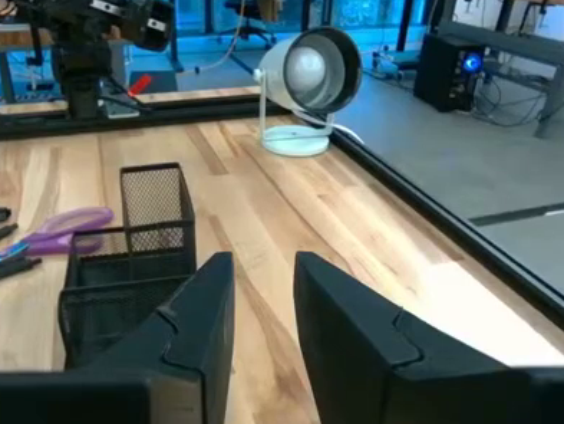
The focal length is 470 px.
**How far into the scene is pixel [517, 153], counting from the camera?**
2937mm.

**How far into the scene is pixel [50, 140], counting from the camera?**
688mm.

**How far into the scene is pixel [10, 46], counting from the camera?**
1441mm.

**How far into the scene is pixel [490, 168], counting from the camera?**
2716mm.

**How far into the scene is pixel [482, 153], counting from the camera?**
2910mm.

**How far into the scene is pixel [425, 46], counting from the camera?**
3548mm.

